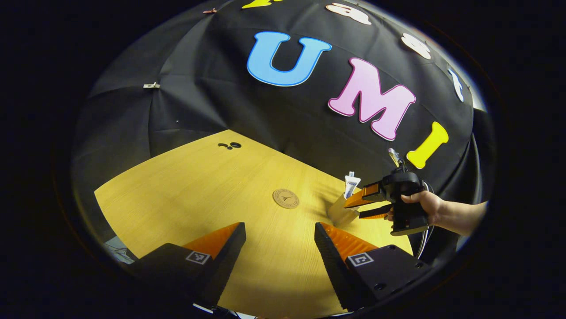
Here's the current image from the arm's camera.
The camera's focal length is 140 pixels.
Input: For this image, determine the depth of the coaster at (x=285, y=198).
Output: 43.8 centimetres
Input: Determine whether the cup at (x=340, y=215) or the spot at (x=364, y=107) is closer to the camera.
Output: the cup at (x=340, y=215)
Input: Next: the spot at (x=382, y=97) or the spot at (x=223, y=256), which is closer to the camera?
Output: the spot at (x=223, y=256)
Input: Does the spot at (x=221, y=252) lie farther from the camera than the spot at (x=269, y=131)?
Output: nope
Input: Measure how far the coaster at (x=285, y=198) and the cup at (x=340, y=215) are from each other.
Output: 18.8 centimetres
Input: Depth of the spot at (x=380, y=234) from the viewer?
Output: 40.1 centimetres
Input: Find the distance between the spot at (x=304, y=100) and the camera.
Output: 54.3 centimetres
